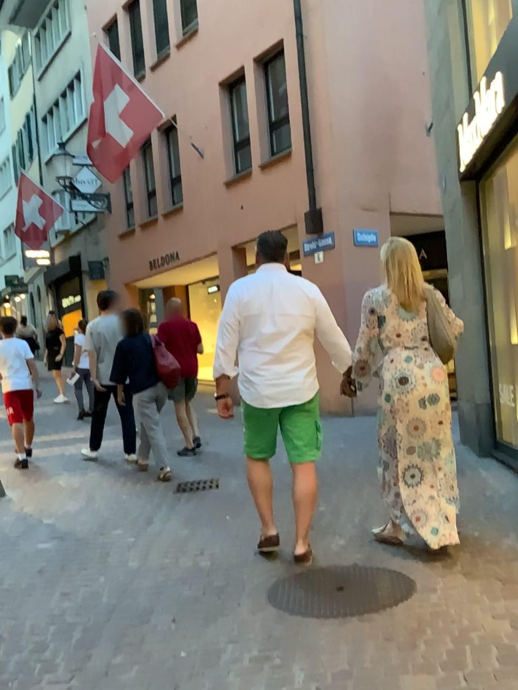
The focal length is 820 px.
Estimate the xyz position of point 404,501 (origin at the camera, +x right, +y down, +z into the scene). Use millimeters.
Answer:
(770, 831, 4297)

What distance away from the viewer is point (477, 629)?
10.5 ft

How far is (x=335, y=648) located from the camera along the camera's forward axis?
125 inches

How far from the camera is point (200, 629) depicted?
354 centimetres

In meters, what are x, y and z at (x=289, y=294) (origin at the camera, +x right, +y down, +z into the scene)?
(0.16, -0.27, 4.31)

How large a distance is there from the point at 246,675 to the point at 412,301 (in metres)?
2.15

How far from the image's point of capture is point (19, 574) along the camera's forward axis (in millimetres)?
4530

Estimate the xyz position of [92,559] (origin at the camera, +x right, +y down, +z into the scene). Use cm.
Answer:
(-97, 125, 477)

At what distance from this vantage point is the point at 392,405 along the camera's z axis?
4306 mm

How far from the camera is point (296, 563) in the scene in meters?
4.35

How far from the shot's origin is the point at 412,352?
429 cm

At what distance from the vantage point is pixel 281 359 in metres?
4.28

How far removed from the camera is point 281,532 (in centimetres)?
451

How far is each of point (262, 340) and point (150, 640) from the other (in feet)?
5.24
